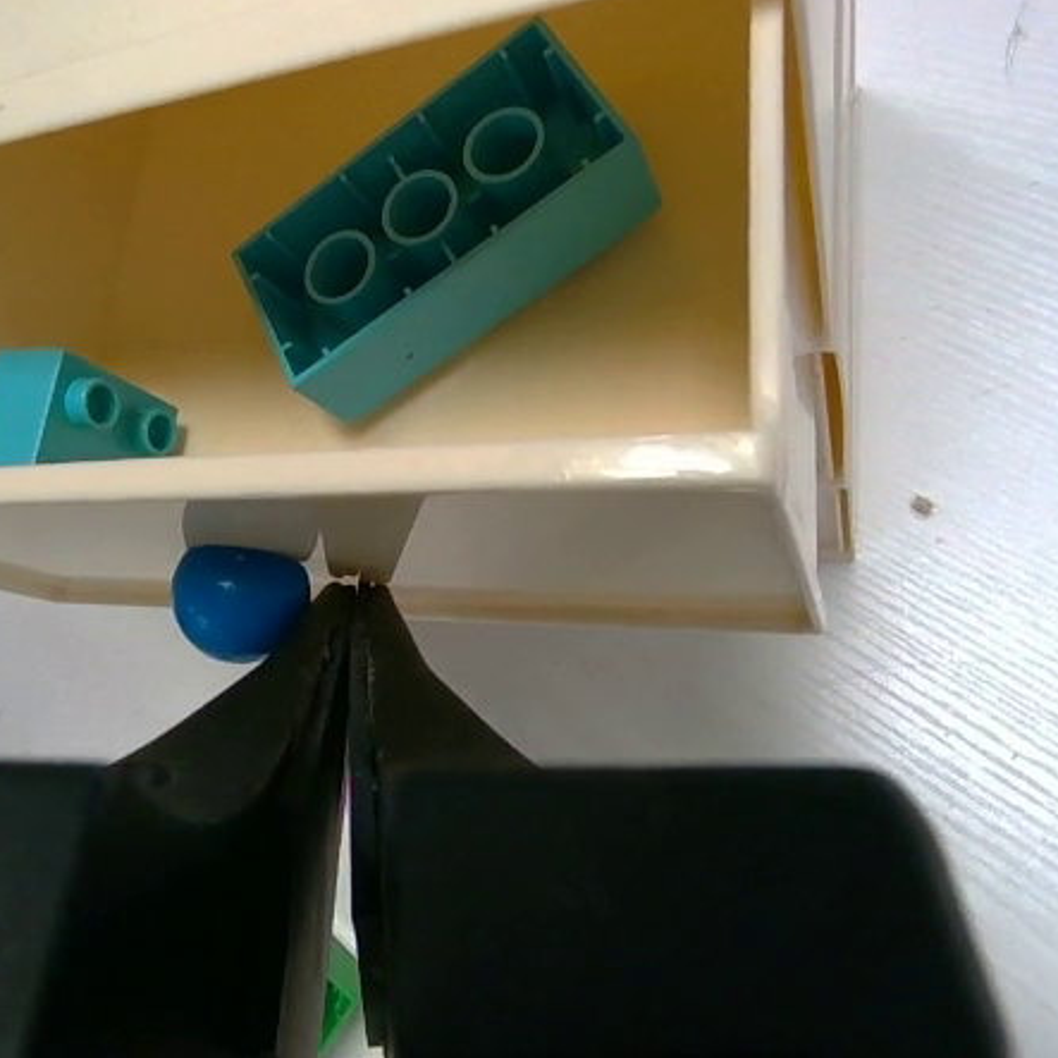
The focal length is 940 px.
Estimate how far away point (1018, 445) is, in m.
0.268
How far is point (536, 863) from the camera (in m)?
0.032
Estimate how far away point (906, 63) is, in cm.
31.3
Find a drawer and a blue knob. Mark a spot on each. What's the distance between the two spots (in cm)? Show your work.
Drawer: pixel (614, 407), depth ≈ 16.6 cm
Blue knob: pixel (237, 598), depth ≈ 13.8 cm
Difference in the image plane ≈ 7.0 cm
Depth difference = 16.6 − 13.8 = 2.8 cm
Straight-line distance = √(difference in the image plane² + depth difference²) = √(7.0² + 2.8²) = 7.5 cm
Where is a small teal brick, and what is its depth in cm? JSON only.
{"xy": [51, 407], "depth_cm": 17.6}
